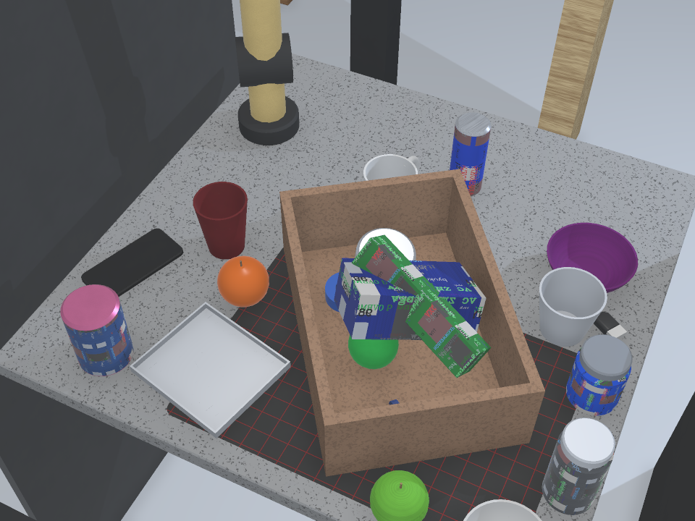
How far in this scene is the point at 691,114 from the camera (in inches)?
114.31

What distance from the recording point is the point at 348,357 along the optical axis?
1.231 metres

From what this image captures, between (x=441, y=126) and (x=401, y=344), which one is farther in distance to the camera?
(x=441, y=126)

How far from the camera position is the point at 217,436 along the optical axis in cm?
115.2

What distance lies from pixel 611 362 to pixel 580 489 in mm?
169

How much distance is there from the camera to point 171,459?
2095 millimetres

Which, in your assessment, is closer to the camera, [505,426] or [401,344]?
[505,426]

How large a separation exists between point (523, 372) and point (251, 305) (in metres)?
0.399

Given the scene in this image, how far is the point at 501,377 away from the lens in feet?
3.891

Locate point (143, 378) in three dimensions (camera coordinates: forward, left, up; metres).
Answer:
(1.201, 0.268, -0.156)

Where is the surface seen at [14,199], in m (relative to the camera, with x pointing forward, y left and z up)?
(1.295, 0.473, 0.087)

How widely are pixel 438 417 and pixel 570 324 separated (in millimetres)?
249

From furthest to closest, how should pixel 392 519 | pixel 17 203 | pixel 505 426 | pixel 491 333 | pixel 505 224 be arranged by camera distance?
pixel 505 224 > pixel 17 203 > pixel 491 333 > pixel 505 426 > pixel 392 519

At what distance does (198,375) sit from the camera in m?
1.211

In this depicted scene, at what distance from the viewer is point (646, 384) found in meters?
2.235

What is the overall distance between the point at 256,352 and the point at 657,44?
95.10 inches

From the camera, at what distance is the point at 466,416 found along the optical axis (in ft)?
3.512
